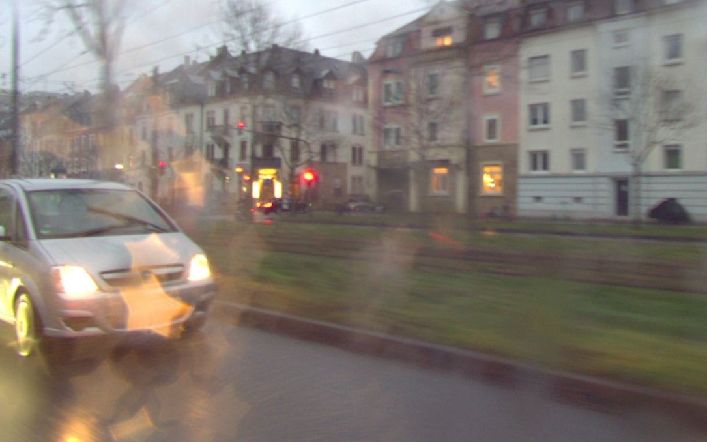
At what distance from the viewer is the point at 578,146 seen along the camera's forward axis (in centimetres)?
3978

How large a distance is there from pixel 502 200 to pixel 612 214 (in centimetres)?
820

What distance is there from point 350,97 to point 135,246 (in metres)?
67.4

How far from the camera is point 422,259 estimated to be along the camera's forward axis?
1291 cm

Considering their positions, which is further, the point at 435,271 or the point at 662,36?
the point at 662,36

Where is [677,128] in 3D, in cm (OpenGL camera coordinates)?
(1841, 504, -3500)

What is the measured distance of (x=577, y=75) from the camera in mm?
39574

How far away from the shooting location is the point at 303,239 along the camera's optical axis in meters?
19.7

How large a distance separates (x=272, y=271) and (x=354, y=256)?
3.50 meters

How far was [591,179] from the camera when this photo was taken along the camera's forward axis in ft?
128

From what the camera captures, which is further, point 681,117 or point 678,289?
point 681,117

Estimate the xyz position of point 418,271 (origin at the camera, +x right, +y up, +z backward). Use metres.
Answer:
(1.07, -0.79, -10.51)

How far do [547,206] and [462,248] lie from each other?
2757cm

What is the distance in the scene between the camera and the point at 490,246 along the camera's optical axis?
16782mm

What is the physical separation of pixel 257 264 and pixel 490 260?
14.5ft

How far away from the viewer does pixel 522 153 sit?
1690 inches

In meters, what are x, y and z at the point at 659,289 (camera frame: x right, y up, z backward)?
(4.02, -0.89, -8.23)

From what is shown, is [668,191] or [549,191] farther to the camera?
[549,191]

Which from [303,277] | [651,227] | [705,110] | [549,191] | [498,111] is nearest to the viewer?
[303,277]

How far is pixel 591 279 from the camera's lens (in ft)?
31.0

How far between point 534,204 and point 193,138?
1789 inches

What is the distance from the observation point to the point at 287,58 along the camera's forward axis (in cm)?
2946

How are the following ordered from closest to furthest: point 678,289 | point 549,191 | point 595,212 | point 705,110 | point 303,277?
1. point 678,289
2. point 303,277
3. point 705,110
4. point 595,212
5. point 549,191
